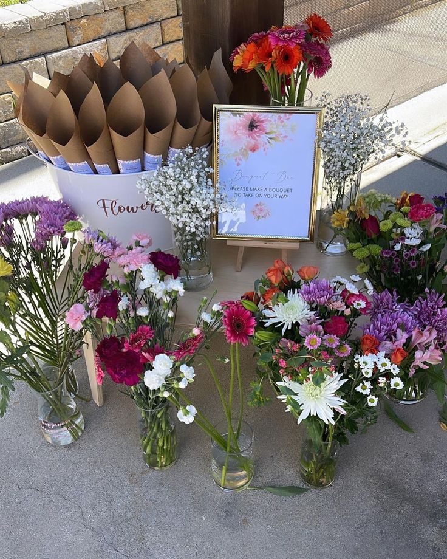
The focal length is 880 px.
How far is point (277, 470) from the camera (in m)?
1.791
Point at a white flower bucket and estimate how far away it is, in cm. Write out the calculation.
Position in the image: (112, 204)
Endpoints: (29, 149), (171, 236)
Size in pixels = sqrt((171 - 29)^2 + (236 - 149)^2) = 167 px
True size ≈ 34.3 cm
Depth = focal length * true size / size in pixels = 880 * 34.3 / 167 = 180.7 cm
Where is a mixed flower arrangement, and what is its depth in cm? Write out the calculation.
Position in the image: (286, 57)
Endpoints: (234, 70), (331, 35)
Size in pixels = sqrt((331 - 234)^2 + (70 - 35)^2) = 103 px
True size ≈ 20.8 cm
Depth = focal length * true size / size in pixels = 880 * 20.8 / 103 = 177.7 cm
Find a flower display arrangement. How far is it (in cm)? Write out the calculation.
Position in the image: (314, 358)
Endpoints: (289, 265), (331, 482)
Size in pixels = sqrt((331 - 289)^2 + (482 - 265)^2) = 221 px
True size ≈ 39.1 cm
Depth = focal length * true size / size in pixels = 880 * 39.1 / 221 = 155.7 cm
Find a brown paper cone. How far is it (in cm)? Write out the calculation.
Position in the image: (156, 119)
Endpoints: (152, 170), (160, 72)
Size in pixels = sqrt((160 - 152)^2 + (170 - 72)^2) = 98 px
True size ≈ 19.6 cm
Depth = focal length * true size / size in pixels = 880 * 19.6 / 98 = 176.0 cm
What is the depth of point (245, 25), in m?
1.943
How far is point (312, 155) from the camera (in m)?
1.795
